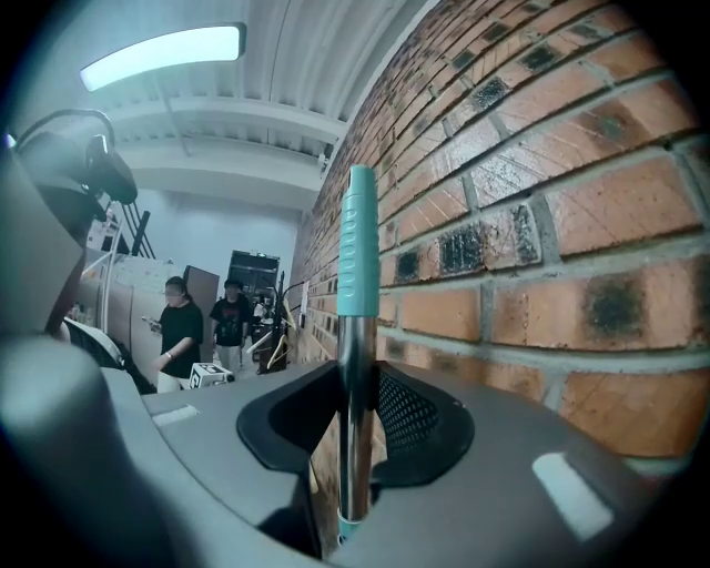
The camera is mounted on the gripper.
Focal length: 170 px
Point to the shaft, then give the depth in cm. 356,377, 9.4cm
